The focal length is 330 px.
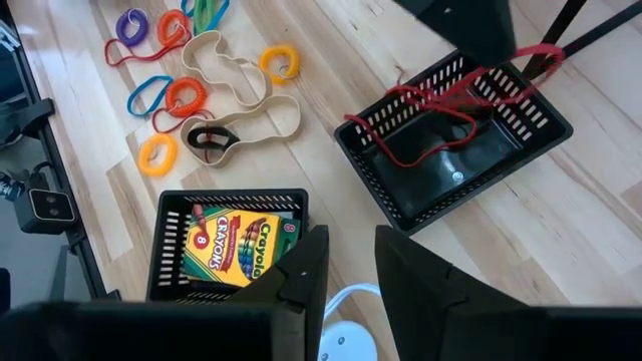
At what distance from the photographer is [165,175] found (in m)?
0.393

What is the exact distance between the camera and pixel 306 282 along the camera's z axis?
0.220 ft

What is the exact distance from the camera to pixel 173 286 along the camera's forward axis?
325 millimetres

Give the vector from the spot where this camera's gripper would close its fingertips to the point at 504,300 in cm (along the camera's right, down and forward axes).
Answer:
(2.3, 0.3, -5.0)

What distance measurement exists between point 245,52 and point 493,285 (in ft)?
1.217

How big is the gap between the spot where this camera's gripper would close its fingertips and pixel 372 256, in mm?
216

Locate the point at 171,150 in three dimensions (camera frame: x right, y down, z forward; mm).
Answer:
(-182, -38, 392)

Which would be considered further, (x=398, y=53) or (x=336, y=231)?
(x=398, y=53)

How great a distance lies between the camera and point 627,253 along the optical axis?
0.266m

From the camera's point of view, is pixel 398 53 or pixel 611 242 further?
pixel 398 53

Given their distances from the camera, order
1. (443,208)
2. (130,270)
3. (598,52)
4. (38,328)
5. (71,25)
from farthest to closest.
(71,25)
(130,270)
(598,52)
(443,208)
(38,328)

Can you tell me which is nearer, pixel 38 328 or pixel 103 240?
pixel 38 328

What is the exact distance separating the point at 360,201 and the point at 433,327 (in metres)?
0.267

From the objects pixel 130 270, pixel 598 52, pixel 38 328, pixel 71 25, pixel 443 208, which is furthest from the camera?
pixel 71 25

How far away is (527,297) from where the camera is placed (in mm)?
276

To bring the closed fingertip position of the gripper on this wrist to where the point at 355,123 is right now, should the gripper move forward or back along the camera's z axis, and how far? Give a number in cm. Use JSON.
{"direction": "forward", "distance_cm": 18.6}

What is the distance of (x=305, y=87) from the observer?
372 millimetres

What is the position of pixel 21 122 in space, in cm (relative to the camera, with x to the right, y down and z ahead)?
(-42.8, -8.5, 46.0)

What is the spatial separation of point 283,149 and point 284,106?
2.05 inches

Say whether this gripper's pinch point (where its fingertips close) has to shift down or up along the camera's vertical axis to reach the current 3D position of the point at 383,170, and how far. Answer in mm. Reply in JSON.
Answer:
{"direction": "up", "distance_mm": 30}

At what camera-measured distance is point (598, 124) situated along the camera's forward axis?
29.0 cm

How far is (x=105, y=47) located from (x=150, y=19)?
0.258ft

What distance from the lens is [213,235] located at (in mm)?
322

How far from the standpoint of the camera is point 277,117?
0.372 meters

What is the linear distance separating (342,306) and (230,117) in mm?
240

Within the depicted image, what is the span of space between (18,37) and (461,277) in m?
0.728

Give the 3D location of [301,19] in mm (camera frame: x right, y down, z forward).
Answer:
(-25, -197, 392)
